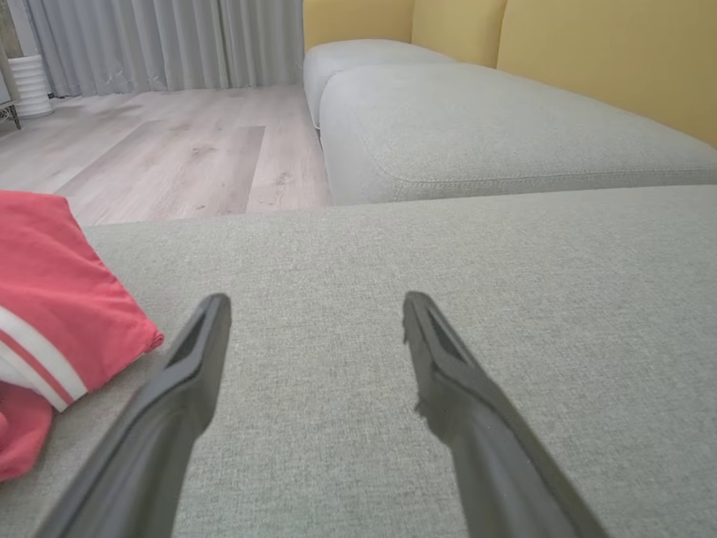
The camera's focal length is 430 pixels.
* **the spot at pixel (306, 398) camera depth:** 20 centimeters.
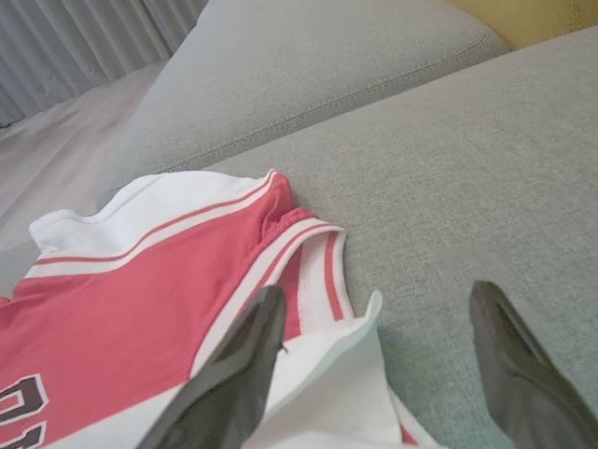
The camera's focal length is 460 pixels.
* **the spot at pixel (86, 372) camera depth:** 20 centimeters.
